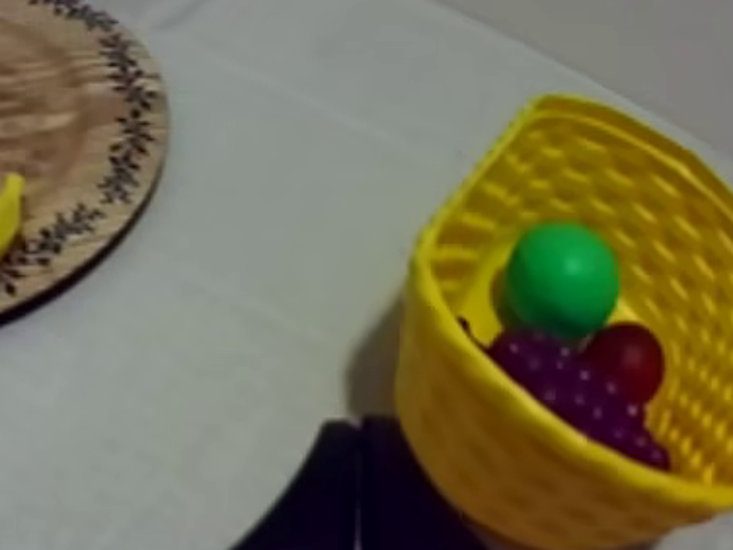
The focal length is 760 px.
Operator: How much distance separates the camera from the small red fruit at pixel (624, 361) (inches)?
Robot: Looks like 14.2in.
Operator: Between the spot at pixel (696, 451) and the spot at pixel (404, 100), what's closest to the camera?
Robot: I'd say the spot at pixel (696, 451).
Operator: Tell me the distance from the viewpoint to the spot at pixel (308, 238). Give it in inches.
Robot: About 15.9in from the camera.
Operator: Depth of the green round fruit at pixel (558, 281) from the viewer (inches)?
Robot: About 14.8in from the camera.
Operator: What's the distance from my viewpoint to the spot at pixel (332, 365) (inches)?
Robot: 14.1in.
Operator: what's the real distance the green round fruit at pixel (558, 281) to the spot at pixel (613, 88)
Give it in inches.
Robot: Best guess: 11.8in.
